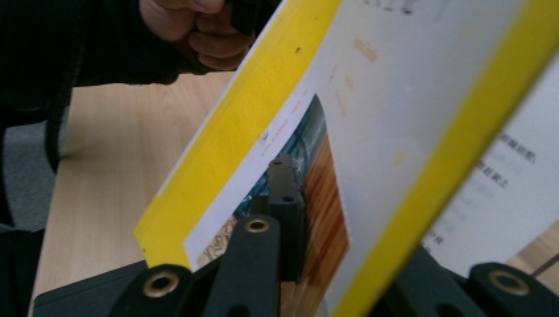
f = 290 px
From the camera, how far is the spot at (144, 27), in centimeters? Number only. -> 20.6
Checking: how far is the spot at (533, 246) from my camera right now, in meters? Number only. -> 0.306
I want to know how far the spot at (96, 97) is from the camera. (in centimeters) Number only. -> 42.7
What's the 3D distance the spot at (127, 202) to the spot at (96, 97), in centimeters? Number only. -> 23.2
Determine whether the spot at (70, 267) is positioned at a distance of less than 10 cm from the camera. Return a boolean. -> false
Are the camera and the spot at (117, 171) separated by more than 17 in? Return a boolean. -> false
